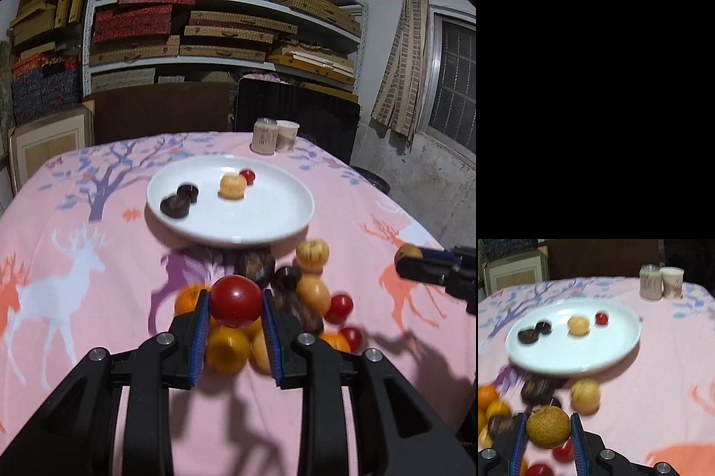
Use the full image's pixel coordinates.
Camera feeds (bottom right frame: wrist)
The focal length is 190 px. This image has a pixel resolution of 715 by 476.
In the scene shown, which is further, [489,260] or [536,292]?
[489,260]

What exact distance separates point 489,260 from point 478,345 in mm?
1563

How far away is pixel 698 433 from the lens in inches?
8.03

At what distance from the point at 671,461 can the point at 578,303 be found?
0.382 meters

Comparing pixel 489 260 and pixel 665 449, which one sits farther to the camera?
pixel 489 260

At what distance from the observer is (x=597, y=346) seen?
1.127ft

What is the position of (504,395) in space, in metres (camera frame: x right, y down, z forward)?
(-0.143, 0.060, 0.268)

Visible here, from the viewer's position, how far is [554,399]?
236 millimetres

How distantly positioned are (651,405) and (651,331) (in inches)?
7.43

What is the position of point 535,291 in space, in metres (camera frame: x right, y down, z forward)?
(-0.210, -0.247, 0.637)

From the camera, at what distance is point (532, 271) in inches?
51.89

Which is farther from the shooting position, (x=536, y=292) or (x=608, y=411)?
(x=536, y=292)

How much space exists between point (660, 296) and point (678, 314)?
0.323 ft

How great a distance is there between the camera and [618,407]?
24.7cm

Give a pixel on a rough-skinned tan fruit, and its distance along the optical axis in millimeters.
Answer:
(548,427), 102 millimeters

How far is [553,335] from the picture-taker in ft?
1.254

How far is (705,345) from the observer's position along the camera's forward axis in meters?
0.335

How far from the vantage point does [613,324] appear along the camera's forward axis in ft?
1.301
